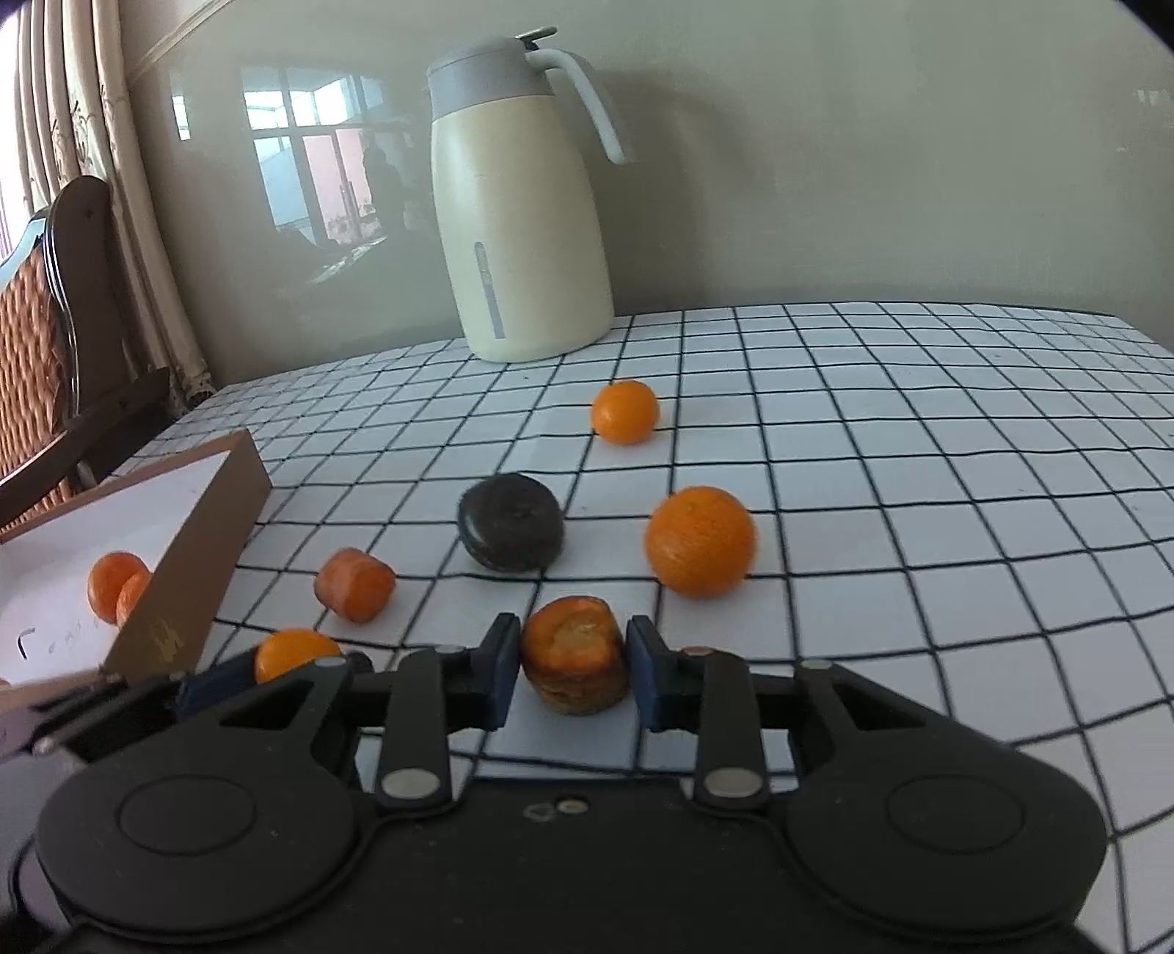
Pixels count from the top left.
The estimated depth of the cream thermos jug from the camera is 371 mm.
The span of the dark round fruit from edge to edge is 42 mm.
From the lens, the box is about 314 mm away.
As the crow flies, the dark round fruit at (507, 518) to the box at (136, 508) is 318 mm.
